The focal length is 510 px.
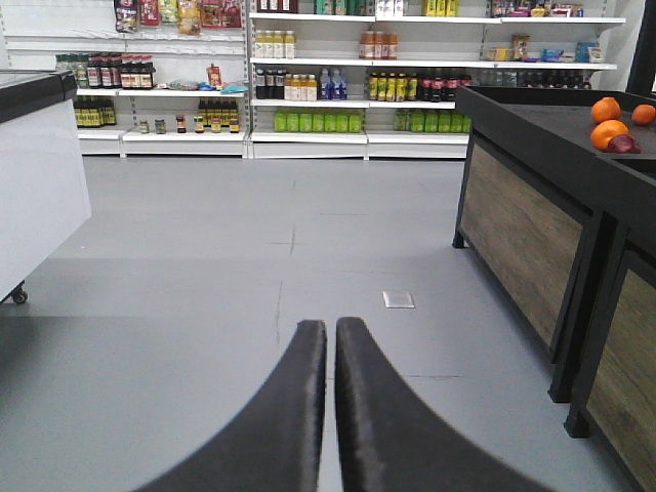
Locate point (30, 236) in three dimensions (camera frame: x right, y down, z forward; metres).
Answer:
(-0.846, 0.016, 1.471)

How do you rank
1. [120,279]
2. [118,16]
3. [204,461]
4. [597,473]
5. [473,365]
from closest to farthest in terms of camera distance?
[204,461], [597,473], [473,365], [120,279], [118,16]

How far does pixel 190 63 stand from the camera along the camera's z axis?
3.98 m

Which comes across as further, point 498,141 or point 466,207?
point 466,207

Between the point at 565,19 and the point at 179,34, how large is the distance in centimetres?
281.7

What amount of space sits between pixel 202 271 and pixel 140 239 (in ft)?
1.61

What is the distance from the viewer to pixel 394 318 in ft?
6.21

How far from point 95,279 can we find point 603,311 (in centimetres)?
185.6

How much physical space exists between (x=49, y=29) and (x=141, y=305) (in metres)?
2.98

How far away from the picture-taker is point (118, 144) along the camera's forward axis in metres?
3.83

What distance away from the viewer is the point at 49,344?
171.2 centimetres

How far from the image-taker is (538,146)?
1.46 m

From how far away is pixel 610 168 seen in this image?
1130mm

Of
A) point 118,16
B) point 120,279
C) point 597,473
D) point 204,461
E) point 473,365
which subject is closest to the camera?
point 204,461

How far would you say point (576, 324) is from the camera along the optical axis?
1.37 metres

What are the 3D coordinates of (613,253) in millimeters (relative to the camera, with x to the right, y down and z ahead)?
(663, 53, 1178)

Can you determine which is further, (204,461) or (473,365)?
(473,365)

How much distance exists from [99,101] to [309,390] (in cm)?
438.9

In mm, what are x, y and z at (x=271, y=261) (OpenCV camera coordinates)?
(-248, 143, 2311)

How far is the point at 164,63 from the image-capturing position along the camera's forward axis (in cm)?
397.3

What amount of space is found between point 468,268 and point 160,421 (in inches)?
56.77

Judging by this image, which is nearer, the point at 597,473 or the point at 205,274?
the point at 597,473

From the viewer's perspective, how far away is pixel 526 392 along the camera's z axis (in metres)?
1.52
